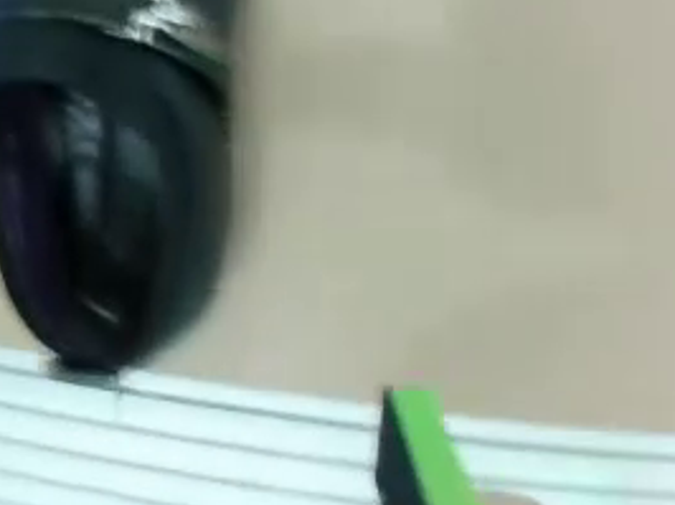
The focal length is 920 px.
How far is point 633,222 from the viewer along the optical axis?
13.74 inches

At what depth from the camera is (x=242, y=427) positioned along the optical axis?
574 millimetres

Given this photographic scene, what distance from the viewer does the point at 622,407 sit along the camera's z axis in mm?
387

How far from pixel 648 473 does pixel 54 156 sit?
457 mm

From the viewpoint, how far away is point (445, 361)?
38.2cm

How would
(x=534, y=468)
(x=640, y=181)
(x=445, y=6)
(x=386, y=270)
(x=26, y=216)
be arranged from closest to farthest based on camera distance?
(x=26, y=216) → (x=445, y=6) → (x=640, y=181) → (x=386, y=270) → (x=534, y=468)

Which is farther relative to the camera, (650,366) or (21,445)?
(21,445)

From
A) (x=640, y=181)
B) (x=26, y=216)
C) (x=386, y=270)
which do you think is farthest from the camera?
(x=386, y=270)

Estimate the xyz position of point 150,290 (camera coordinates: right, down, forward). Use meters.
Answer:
(-0.056, 0.012, 0.276)

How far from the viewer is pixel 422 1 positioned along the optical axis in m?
0.317

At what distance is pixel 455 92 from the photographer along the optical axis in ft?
1.087

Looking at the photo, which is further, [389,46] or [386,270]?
[386,270]

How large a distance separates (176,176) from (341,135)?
9.2cm

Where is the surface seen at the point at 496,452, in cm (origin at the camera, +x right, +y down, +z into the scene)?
(10.2, 12.5, 56.6)

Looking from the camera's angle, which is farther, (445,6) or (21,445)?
(21,445)

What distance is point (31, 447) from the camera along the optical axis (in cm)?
60.0

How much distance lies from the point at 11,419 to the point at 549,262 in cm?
39.6

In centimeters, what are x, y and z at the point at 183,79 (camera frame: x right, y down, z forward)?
(-4.4, -5.0, 26.0)

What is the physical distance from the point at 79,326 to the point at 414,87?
0.483 feet

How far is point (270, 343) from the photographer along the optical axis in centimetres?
38.4

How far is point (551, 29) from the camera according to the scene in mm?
319

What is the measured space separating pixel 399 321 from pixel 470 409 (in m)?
0.054

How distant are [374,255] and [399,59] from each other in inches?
3.09
